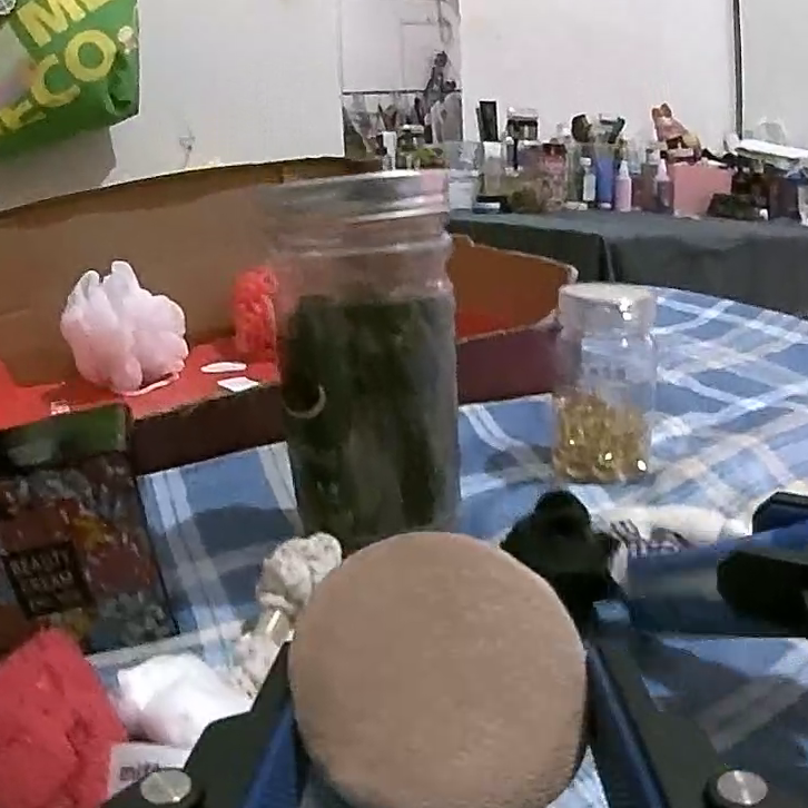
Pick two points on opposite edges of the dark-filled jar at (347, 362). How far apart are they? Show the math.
True span: about 5.4 cm
Edges: (279, 368), (454, 354)
Span in the image = sqrt((454 - 279)^2 + (368 - 354)^2) = 176 px
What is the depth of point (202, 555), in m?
0.24
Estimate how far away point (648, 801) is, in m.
0.08
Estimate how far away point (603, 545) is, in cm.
19.8
